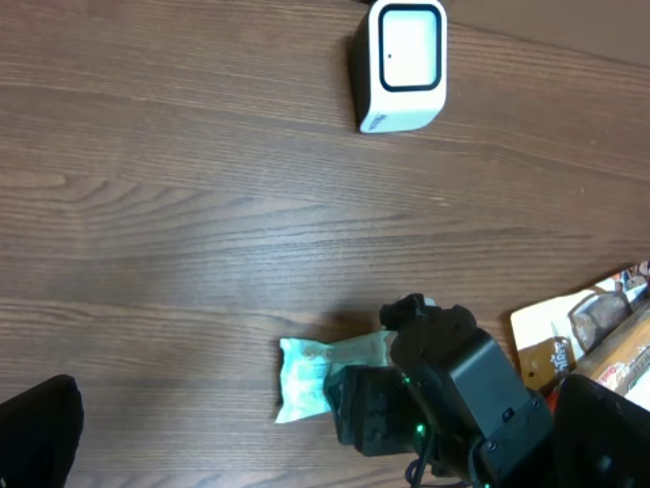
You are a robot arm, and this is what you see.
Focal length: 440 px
Along the viewing direction, how far away is pixel (289, 153)?
That's 19.2 inches.
Tell me the distance from the camera to pixel (19, 389).
Estimated at 15.5 inches.
Where along the depth axis is pixel (523, 151), counting from the camera?
Estimated at 22.7 inches.
Depth of pixel (38, 45) from the viewer?
16.9 inches or so.
Pixel (622, 130) — depth?
About 24.6 inches from the camera.
